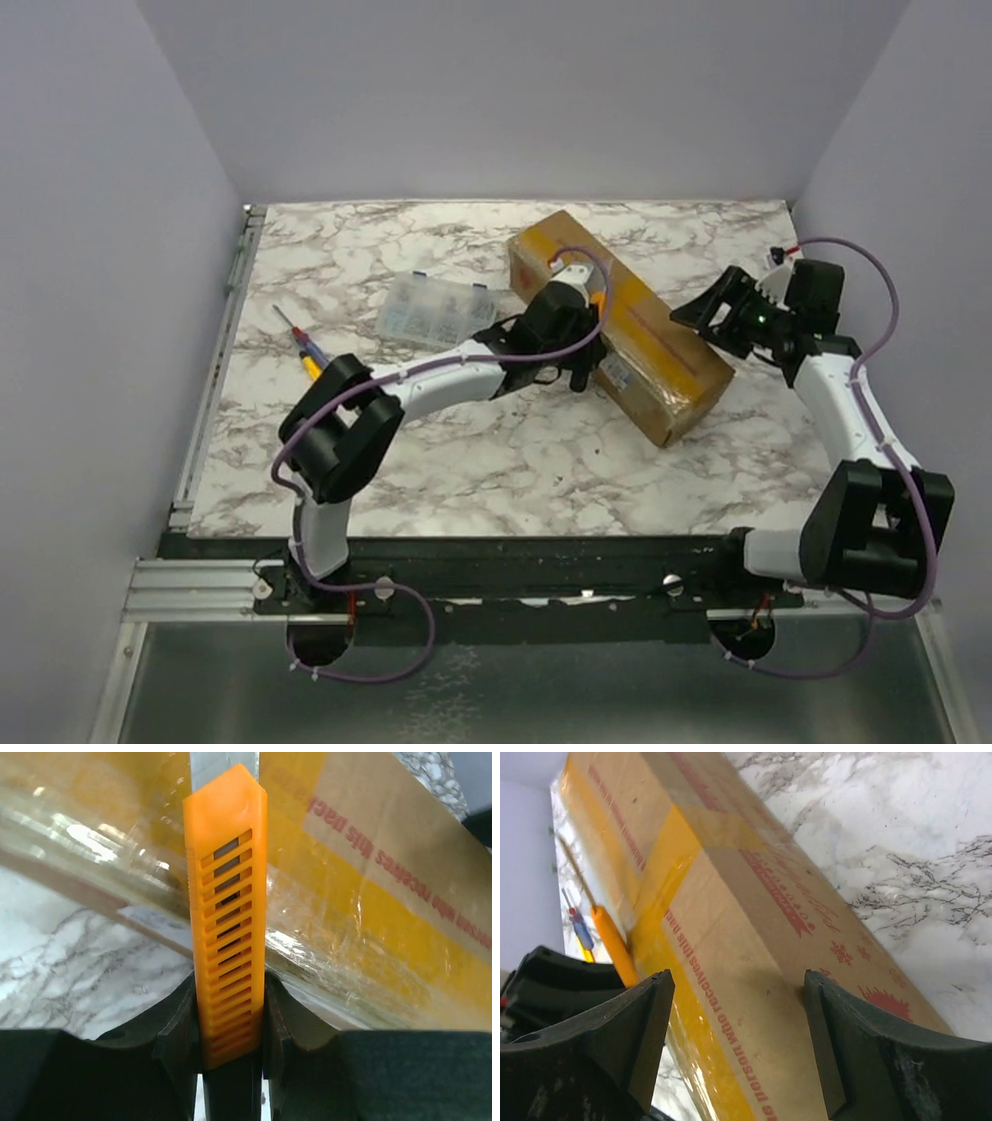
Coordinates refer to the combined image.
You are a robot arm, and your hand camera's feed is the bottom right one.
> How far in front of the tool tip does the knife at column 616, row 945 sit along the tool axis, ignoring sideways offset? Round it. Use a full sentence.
Projected onto the approach axis, the distance from the fingertips to the knife at column 616, row 945 comes to 0.07 meters.
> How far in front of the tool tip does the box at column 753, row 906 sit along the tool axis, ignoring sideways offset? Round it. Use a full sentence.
Projected onto the approach axis, the distance from the fingertips to the box at column 753, row 906 comes to 0.05 meters.
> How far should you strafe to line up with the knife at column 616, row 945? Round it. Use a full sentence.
The sideways correction needed to align the end effector with the knife at column 616, row 945 is 0.10 meters left.
